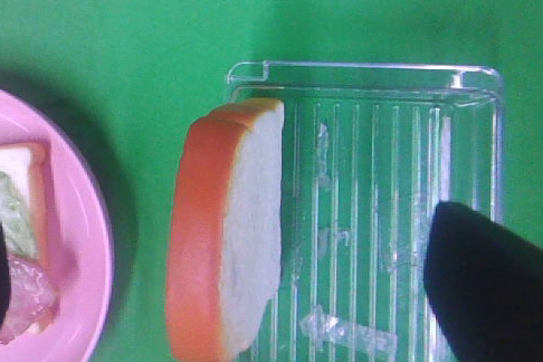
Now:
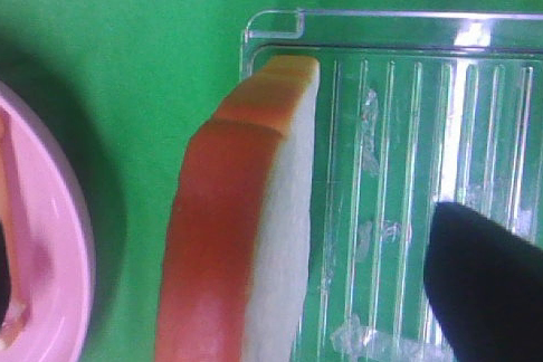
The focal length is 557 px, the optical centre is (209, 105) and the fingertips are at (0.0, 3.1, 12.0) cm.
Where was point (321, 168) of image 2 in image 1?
[288, 185]
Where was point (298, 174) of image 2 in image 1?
[265, 168]
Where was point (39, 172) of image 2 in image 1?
[72, 188]
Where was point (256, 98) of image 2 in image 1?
[231, 110]
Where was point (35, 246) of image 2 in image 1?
[64, 250]
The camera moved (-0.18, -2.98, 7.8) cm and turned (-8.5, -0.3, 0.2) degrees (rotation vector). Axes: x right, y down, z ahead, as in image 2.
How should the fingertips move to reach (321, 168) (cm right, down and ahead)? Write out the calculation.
Same point in image 1: (288, 185)
Lens distortion: small
With the camera's turn undone = (288, 185) rotated by (8.5, 0.3, -0.2) degrees = (290, 102)
Parallax in y = 102 - 168 = -66 px
Pixels from centre = 102 - 105 = -3 px
Depth = (focal length · move down - pixels from centre · move ahead) / parallax = (557 · (-2.98) - (-3) · 7.8) / (-66) = (-1659.86 - (-23.4)) / (-66) = -1636.46 / (-66) = 24.8 cm
Right of the camera = (x - centre x) · depth / focal length = (321 - 209) · 24.8 / 557 = 5.0 cm
Down from the camera = (y - centre y) · depth / focal length = (168 - 105) · 24.8 / 557 = 2.8 cm
Offset = (right, down, depth) - fingertips = (5.0, 2.8, 24.8) - (0.0, 3.1, 12.0) = (5.0, -0.3, 12.8) cm
Is that point where the fingertips would close? no
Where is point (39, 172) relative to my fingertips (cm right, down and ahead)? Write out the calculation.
Same point in image 1: (72, 188)
Lens distortion: small
With the camera's turn undone = (72, 188) rotated by (8.5, 0.3, -0.2) degrees = (77, 105)
Parallax in y = 105 - 172 = -67 px
Pixels from centre = 105 - 105 = 0 px
Depth = (focal length · move down - pixels from centre · move ahead) / parallax = (557 · (-2.98) - 0 · 7.8) / (-67) = (-1659.86 - 0) / (-67) = -1659.86 / (-67) = 24.8 cm
Right of the camera = (x - centre x) · depth / focal length = (39 - 209) · 24.8 / 557 = -7.6 cm
Down from the camera = (y - centre y) · depth / focal length = (172 - 105) · 24.8 / 557 = 3.0 cm
Offset = (right, down, depth) - fingertips = (-7.6, 3.0, 24.8) - (0.0, 3.1, 12.0) = (-7.6, -0.1, 12.8) cm
Is that point where the fingertips would close? no
